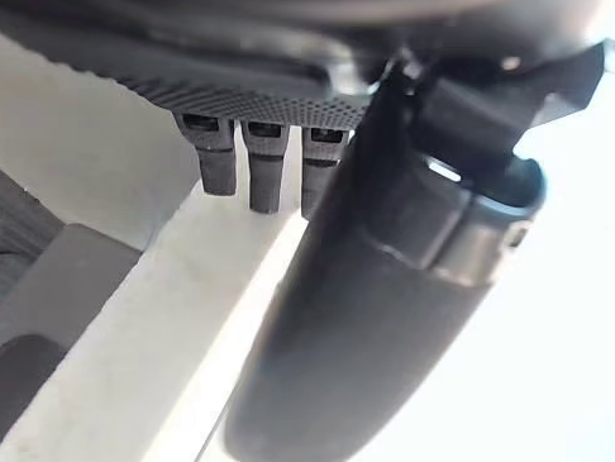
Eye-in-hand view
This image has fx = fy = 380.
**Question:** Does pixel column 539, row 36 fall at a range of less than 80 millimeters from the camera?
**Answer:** Yes

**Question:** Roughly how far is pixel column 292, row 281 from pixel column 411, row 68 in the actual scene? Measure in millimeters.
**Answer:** 38

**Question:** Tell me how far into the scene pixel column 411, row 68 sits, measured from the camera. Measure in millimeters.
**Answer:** 54

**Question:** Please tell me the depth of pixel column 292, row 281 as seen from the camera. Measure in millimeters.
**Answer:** 65

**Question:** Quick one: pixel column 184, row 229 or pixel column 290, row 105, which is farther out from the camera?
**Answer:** pixel column 184, row 229

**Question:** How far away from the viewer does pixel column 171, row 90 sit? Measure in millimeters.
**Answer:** 72

